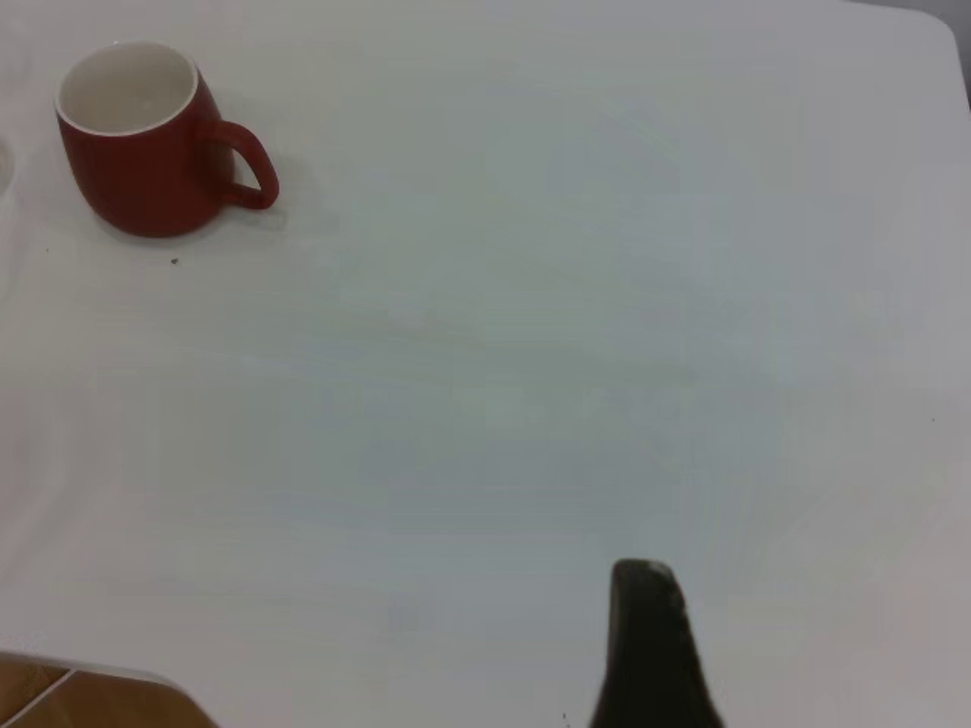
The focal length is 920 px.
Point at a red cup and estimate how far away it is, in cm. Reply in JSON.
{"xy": [146, 169], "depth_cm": 52.6}
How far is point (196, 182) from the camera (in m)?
0.554
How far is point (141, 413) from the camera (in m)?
0.524
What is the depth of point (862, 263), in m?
0.585
